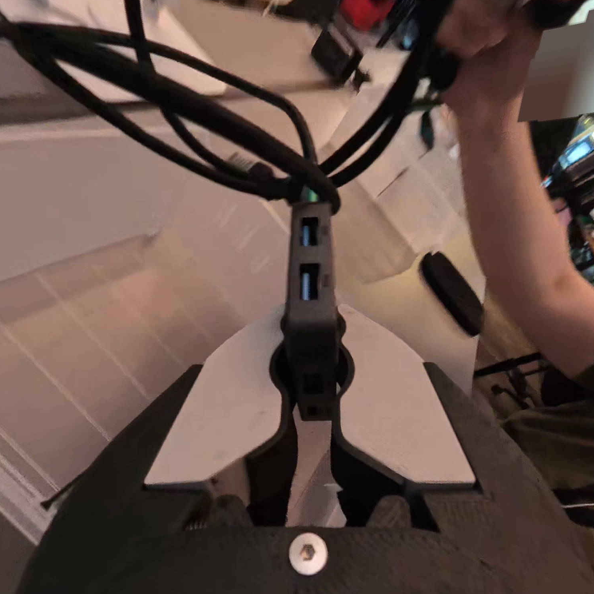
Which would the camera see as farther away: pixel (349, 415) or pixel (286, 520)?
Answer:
pixel (286, 520)
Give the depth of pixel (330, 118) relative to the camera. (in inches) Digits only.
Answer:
26.6
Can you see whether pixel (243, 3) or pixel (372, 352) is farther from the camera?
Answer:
pixel (243, 3)
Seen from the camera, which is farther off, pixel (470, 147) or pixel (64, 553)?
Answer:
pixel (470, 147)
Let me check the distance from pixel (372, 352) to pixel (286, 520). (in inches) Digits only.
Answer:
8.7
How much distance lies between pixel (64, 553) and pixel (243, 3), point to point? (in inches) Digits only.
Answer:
116.8
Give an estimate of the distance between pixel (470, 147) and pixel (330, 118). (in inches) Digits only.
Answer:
16.9
